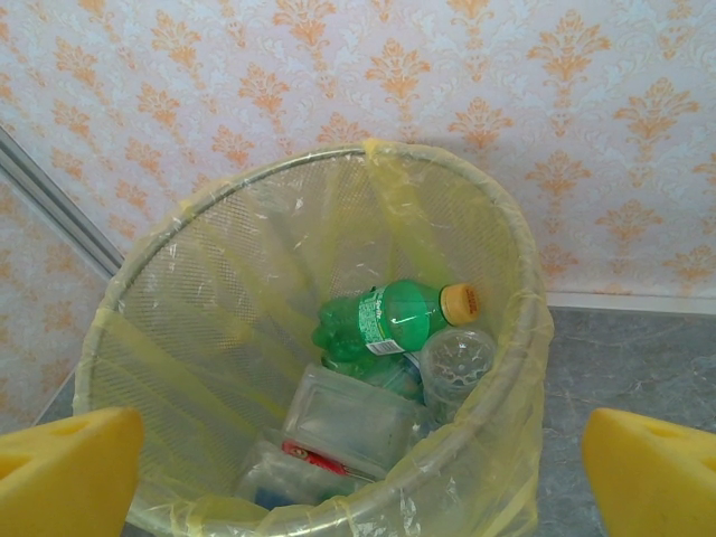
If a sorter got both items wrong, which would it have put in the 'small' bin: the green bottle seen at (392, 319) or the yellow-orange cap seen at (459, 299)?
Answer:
the green bottle
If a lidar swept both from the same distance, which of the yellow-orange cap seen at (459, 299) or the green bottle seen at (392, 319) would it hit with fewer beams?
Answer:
the yellow-orange cap
